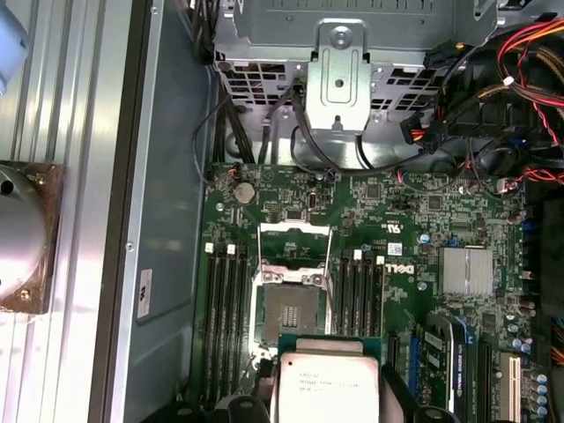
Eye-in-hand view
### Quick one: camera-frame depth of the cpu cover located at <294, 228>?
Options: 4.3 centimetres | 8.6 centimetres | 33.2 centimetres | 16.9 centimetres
33.2 centimetres

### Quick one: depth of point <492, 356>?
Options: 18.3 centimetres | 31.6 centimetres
31.6 centimetres

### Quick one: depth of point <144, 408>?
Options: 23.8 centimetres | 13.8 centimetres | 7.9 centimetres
23.8 centimetres

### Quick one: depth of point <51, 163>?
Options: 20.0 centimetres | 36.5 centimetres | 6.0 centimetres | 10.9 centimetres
36.5 centimetres

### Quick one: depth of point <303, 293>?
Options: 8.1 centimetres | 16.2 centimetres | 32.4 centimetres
32.4 centimetres

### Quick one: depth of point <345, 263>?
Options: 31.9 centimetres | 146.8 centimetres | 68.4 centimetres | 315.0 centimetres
31.9 centimetres

